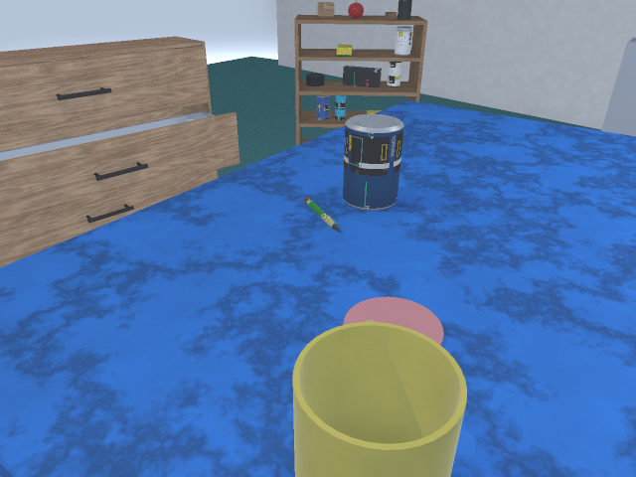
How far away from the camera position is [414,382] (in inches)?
10.89

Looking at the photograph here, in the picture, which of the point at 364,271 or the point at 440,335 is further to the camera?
the point at 364,271

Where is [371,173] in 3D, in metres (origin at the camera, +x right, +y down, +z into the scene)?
(0.067, -0.082, 0.613)

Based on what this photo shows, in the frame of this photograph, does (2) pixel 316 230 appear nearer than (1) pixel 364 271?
No

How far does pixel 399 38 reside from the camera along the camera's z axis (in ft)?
7.535

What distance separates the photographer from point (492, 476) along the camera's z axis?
0.307 meters

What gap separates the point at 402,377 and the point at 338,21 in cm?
219.5

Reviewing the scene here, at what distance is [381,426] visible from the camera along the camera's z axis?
30.6 centimetres

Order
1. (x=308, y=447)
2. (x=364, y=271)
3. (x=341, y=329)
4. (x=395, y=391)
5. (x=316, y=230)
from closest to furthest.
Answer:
(x=308, y=447) < (x=341, y=329) < (x=395, y=391) < (x=364, y=271) < (x=316, y=230)

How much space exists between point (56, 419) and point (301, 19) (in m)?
2.190

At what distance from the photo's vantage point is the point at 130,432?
1.094 feet

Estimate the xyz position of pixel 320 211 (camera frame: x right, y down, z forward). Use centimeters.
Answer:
(0.3, -3.5, 62.1)

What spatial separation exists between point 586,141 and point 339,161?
0.479 m

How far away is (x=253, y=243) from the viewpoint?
563 mm

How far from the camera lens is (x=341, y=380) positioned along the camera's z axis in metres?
0.285

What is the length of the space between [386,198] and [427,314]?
22.6cm

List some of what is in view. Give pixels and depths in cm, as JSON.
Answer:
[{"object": "mug", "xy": [376, 403], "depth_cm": 29.8}]

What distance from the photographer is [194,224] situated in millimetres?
605
